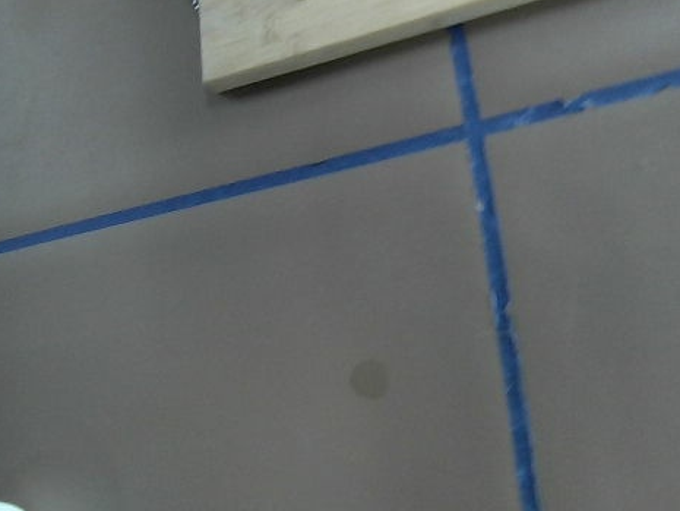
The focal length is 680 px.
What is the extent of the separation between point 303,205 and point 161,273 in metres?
0.11

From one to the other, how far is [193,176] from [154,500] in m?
0.21

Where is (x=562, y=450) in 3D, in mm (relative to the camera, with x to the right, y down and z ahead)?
(113, 100, 354)

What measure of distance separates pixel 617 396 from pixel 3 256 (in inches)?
16.61

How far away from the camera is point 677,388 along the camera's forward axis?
344 millimetres

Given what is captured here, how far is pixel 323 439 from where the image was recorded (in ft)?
1.29

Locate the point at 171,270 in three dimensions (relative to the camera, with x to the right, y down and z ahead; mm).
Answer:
(-112, 10, 445)

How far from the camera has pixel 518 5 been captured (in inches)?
15.59

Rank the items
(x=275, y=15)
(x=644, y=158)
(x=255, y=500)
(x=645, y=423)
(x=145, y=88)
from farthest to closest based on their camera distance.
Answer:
(x=145, y=88), (x=275, y=15), (x=255, y=500), (x=644, y=158), (x=645, y=423)

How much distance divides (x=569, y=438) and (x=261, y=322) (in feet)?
0.61

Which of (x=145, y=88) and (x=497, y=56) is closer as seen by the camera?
(x=497, y=56)

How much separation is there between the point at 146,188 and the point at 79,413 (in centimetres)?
16.0

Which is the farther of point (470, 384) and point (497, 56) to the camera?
point (497, 56)

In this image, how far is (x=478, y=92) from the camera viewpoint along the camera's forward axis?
1.319 ft

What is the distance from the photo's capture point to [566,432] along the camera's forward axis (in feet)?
1.17

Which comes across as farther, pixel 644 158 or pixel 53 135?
pixel 53 135

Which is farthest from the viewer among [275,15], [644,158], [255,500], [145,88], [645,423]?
[145,88]

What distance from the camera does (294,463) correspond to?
1.296ft

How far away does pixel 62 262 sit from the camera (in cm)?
47.4

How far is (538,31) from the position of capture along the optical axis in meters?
0.40

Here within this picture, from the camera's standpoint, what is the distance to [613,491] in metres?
0.34

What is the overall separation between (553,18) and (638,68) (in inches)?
2.19

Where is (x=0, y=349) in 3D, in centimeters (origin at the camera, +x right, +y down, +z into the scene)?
(-24.6, 6.8, 47.7)
